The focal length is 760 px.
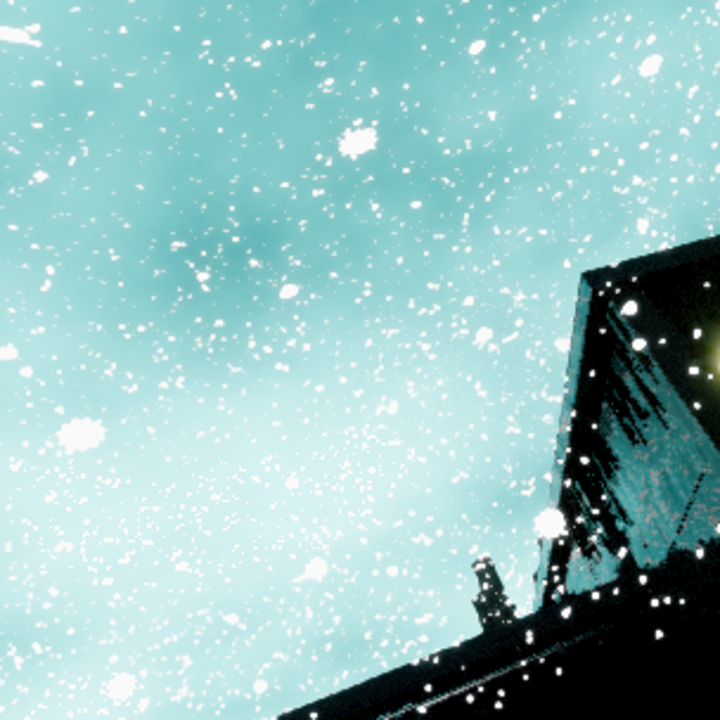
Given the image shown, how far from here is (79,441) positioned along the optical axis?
9.42 feet

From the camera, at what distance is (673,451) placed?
20768 mm

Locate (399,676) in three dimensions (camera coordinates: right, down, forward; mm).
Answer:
(1364, 9821, 24463)

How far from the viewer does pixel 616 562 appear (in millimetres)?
26628

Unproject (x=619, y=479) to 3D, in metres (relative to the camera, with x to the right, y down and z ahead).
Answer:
(9.02, 4.18, 25.48)

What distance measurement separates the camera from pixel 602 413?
82.8 feet

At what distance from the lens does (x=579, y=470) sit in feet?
91.9

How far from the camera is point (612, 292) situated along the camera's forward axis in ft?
68.1

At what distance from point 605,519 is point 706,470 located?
8.59 m

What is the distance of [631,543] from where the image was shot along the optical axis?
26084 millimetres

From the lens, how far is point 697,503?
20.2 meters

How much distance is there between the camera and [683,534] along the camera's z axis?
2170 cm

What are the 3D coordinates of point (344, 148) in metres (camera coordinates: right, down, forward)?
(-0.05, -0.86, 3.06)

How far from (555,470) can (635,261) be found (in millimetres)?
10465
